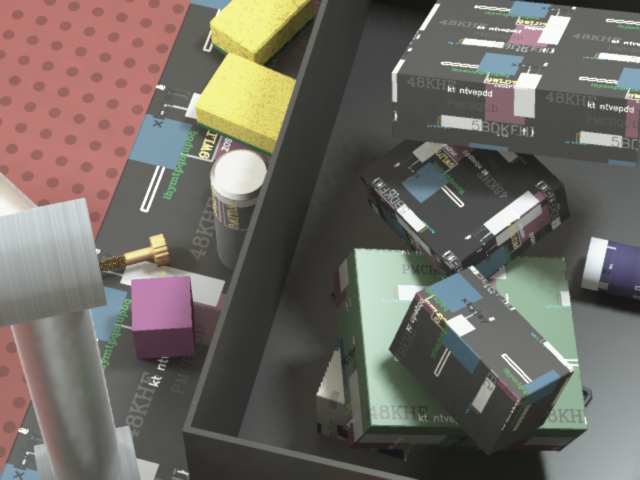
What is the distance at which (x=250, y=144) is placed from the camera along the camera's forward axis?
2042 mm

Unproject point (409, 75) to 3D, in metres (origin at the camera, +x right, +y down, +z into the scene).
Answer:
(0.073, -0.133, 1.747)

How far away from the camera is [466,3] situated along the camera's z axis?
1864 mm

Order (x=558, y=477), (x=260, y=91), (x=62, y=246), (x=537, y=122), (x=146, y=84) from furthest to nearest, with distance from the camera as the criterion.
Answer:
(x=146, y=84), (x=260, y=91), (x=558, y=477), (x=537, y=122), (x=62, y=246)

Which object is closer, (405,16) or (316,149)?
(316,149)

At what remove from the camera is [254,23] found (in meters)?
2.074

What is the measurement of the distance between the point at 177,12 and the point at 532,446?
1.343 m

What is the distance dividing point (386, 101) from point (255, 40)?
138mm

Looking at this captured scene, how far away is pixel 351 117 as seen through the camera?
206.0 centimetres

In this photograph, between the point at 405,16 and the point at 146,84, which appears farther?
the point at 146,84

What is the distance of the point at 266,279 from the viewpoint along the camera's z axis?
6.094ft

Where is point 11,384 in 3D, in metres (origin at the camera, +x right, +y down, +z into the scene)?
(-0.389, 0.182, 2.714)

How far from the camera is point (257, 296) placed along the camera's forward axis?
6.004ft

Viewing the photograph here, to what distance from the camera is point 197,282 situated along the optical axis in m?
1.971

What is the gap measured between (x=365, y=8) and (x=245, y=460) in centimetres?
59.1

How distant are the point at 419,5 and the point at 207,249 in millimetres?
337

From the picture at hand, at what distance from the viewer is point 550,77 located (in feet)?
5.694
